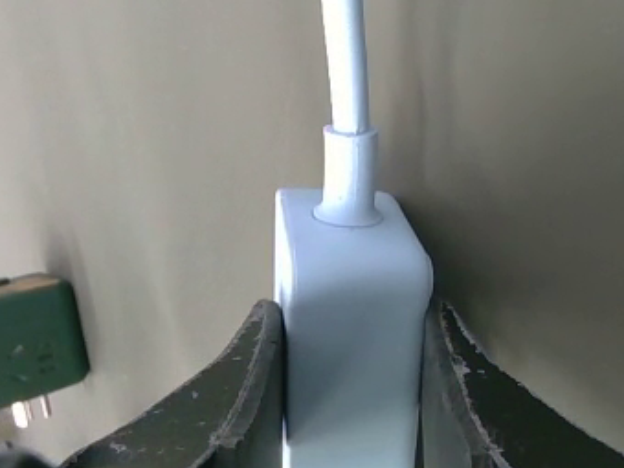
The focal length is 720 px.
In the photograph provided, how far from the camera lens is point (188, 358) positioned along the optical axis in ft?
0.945

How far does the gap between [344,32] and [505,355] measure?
0.237 feet

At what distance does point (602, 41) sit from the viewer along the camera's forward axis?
4.42 inches

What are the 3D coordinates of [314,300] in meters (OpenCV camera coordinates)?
(0.001, 0.012, 0.127)

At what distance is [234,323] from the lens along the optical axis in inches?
9.74

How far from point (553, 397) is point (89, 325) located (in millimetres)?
302

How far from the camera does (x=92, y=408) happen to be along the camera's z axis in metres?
0.417

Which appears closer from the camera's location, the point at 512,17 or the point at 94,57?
the point at 512,17

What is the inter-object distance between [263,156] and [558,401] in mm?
110

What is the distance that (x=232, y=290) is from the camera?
244 millimetres

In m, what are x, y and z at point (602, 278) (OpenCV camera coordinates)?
(0.051, 0.008, 0.122)

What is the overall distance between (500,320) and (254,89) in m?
0.100

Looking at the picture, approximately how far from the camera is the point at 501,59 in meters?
0.130

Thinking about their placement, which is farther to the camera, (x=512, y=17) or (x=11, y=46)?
(x=11, y=46)

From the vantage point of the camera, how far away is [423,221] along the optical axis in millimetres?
158

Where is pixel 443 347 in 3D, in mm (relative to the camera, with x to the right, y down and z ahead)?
(21, 18, 114)

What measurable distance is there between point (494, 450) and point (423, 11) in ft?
0.320

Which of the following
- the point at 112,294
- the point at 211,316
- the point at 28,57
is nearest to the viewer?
the point at 211,316

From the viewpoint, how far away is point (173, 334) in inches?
11.64

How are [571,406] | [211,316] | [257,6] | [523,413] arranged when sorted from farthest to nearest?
[211,316]
[257,6]
[571,406]
[523,413]

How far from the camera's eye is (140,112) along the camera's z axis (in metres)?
0.275

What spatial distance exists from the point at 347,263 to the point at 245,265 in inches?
4.28

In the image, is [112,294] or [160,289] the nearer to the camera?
[160,289]
